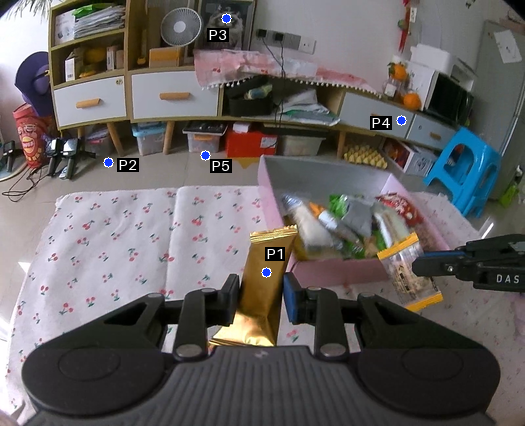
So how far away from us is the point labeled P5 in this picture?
41.9 inches
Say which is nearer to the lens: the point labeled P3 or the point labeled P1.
the point labeled P1
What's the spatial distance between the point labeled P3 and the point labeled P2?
33.9 inches
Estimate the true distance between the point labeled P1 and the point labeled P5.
40.0 inches
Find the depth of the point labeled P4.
41.6 inches
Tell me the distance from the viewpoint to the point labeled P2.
37.1 inches
